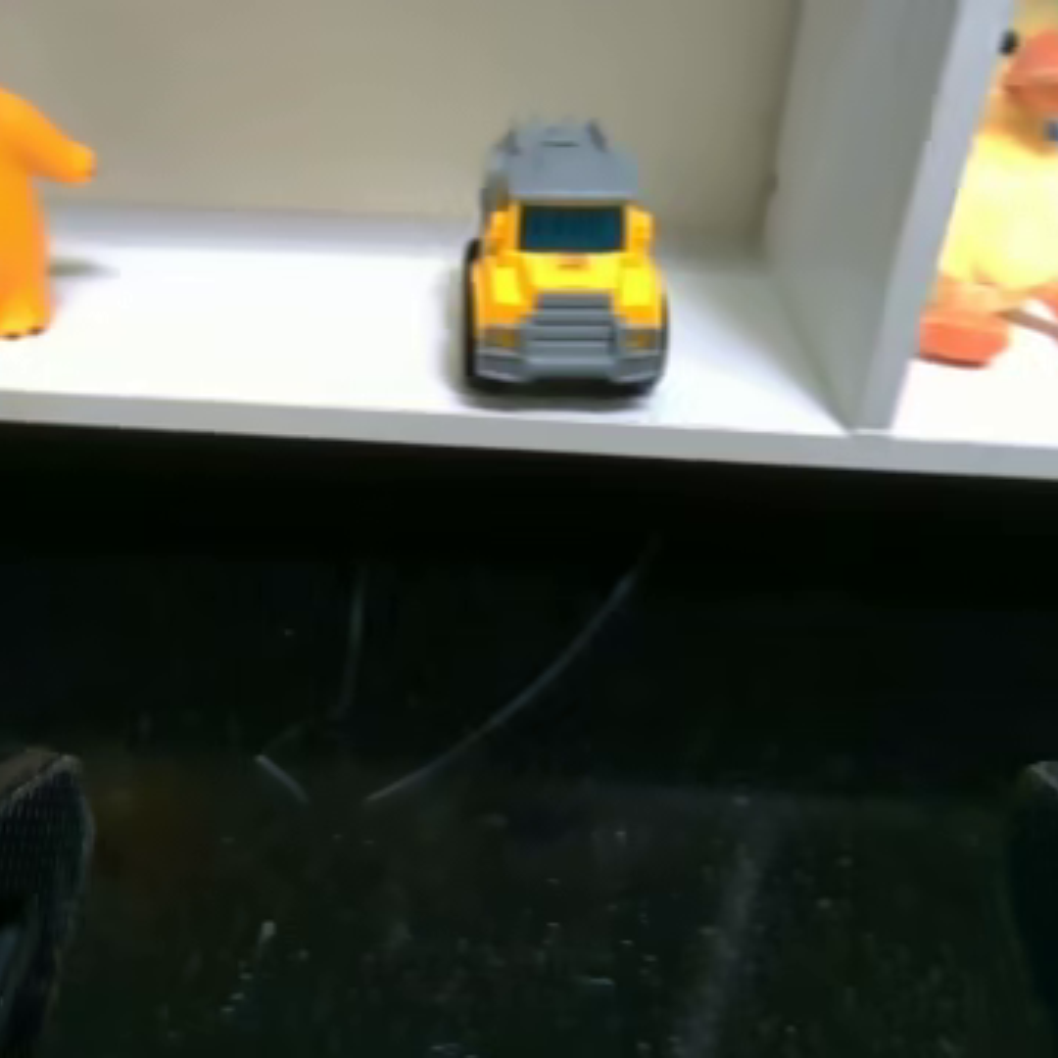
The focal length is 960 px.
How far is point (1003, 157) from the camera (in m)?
0.328
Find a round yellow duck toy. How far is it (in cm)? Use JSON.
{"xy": [1015, 230], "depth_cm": 33.1}
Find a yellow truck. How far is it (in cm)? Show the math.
Position in the image: (562, 283)
Opposite edges: (465, 258), (650, 258)
Span in the image = 650 − 465 = 185 px
Physical span ≈ 5.5 cm
Distance from the camera = focal length × physical span ÷ span in the image = 960 × 5.5 ÷ 185 = 28.5 cm
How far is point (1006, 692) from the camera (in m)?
0.333
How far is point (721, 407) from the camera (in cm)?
30.2
